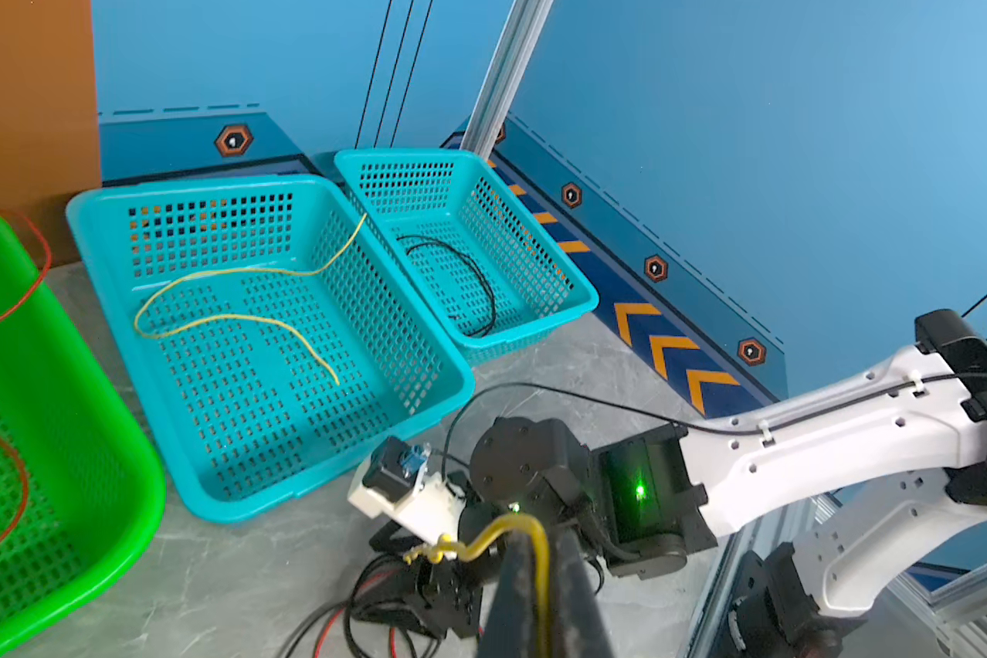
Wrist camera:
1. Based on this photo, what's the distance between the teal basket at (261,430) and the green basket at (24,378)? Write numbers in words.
eighteen centimetres
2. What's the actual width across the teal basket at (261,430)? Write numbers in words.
twenty-six centimetres
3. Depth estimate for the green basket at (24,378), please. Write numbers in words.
forty-three centimetres
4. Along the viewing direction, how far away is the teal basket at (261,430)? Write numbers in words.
fifty-one centimetres
